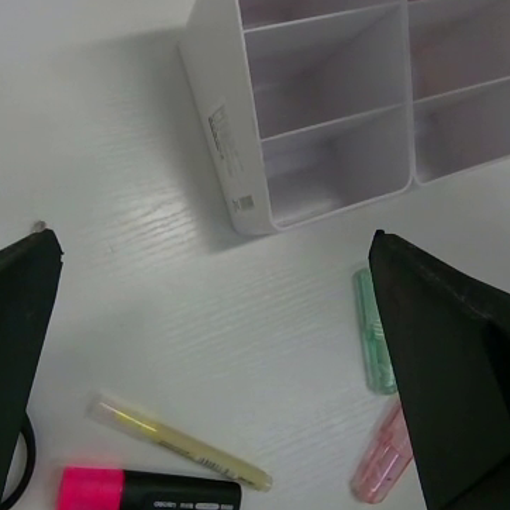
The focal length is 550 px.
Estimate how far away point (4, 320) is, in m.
0.115
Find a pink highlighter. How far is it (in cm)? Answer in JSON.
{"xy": [388, 458], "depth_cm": 36.0}
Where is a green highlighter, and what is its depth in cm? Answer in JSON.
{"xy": [381, 376], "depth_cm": 37.1}
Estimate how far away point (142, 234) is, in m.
0.344
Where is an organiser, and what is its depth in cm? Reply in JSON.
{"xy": [359, 76], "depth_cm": 34.1}
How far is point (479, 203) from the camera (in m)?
0.427
